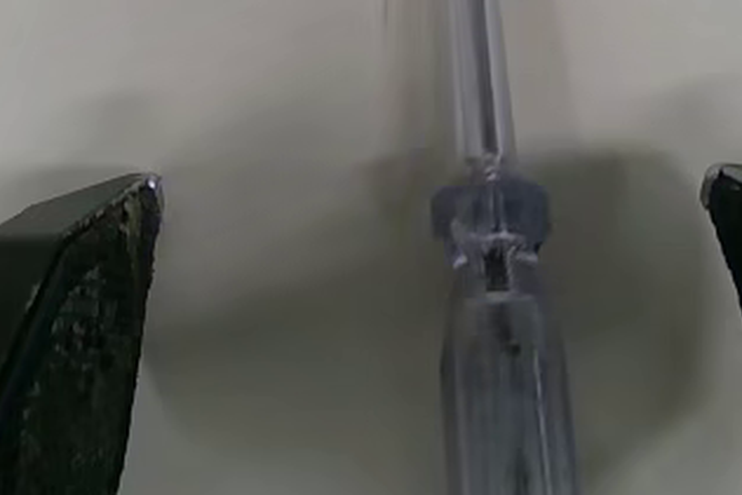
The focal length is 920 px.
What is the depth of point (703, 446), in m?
0.095
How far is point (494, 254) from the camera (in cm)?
9.7
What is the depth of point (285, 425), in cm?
9.7
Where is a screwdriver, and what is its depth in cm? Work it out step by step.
Location: (482, 252)
Edges: (431, 205), (549, 197)
Apparent span = √((549 - 431)² + (205 - 197)²) = 118 px
Physical span ≈ 1.3 cm
Depth = focal length × physical span / apparent span = 920 × 1.3 / 118 = 10.1 cm
